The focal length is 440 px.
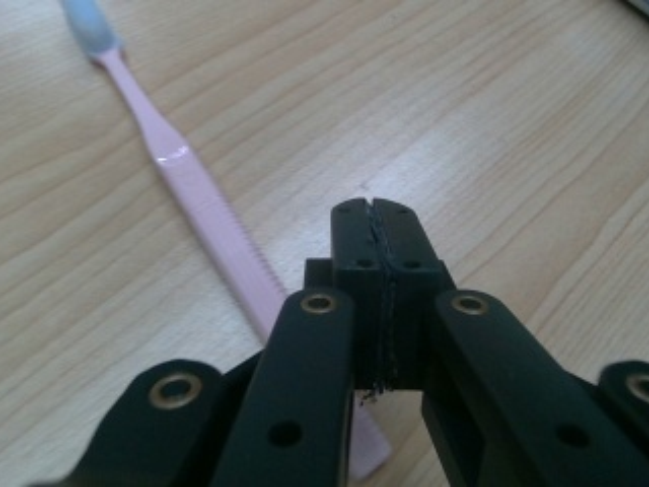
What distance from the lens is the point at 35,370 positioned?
0.388 ft

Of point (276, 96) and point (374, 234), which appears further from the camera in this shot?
point (276, 96)

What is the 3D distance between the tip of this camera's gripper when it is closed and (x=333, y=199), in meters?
0.039

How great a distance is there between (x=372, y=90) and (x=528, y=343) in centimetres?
12.4

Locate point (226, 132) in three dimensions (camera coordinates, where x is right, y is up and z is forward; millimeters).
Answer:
(-34, 38, 152)

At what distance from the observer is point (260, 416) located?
5.4cm

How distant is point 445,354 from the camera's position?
0.071 meters

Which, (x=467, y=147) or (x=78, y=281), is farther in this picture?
(x=467, y=147)

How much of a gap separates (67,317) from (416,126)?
12.7 cm

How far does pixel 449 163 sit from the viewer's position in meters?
0.154

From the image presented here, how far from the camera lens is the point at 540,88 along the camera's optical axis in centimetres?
17.1

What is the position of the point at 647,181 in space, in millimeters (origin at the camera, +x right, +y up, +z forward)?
(119, 23, 157)

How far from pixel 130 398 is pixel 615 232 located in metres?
0.156

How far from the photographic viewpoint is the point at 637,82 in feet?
0.580

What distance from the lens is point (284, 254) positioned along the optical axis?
13.6 cm

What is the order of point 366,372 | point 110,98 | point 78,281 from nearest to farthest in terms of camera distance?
point 366,372
point 78,281
point 110,98

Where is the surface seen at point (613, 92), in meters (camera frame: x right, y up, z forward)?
(0.118, 0.062, 0.174)

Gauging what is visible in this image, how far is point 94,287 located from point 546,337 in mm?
134

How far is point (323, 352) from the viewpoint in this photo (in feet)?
0.213

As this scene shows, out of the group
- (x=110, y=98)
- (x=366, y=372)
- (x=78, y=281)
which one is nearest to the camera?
(x=366, y=372)

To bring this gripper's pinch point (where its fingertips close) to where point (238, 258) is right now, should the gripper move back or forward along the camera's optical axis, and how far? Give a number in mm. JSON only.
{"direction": "forward", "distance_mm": 23}

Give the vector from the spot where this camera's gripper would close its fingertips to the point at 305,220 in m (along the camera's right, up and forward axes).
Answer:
(-0.020, 0.009, 0.030)

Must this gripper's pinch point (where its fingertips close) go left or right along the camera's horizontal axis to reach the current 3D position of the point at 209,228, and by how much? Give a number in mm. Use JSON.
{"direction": "left", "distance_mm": 49}

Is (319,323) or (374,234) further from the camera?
(374,234)

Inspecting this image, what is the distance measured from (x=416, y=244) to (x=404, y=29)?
12.4 centimetres

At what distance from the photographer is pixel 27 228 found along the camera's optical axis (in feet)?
0.439
